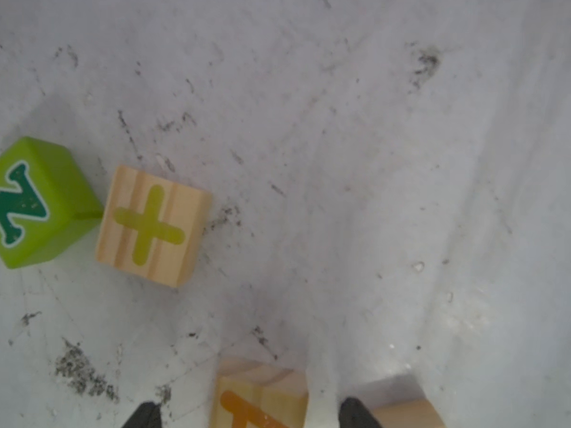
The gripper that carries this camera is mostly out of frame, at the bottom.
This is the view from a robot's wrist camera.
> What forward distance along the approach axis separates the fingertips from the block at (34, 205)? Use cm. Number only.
2.9
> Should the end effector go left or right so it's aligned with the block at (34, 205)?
left
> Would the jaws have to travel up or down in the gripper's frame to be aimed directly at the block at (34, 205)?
up
